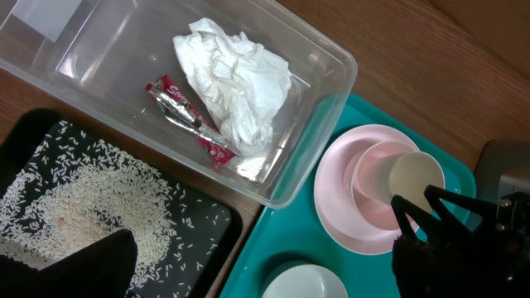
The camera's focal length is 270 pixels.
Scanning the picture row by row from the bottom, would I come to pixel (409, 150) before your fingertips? no
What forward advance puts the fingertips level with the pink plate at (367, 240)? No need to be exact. 23 cm
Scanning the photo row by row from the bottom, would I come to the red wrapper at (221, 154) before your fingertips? no
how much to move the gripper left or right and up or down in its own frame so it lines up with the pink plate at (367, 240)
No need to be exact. 15 cm to the right, 22 cm down
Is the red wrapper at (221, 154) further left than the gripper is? yes
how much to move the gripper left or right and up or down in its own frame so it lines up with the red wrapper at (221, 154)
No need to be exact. 6 cm to the left, 8 cm down
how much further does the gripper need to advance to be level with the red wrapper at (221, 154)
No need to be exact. 23 cm
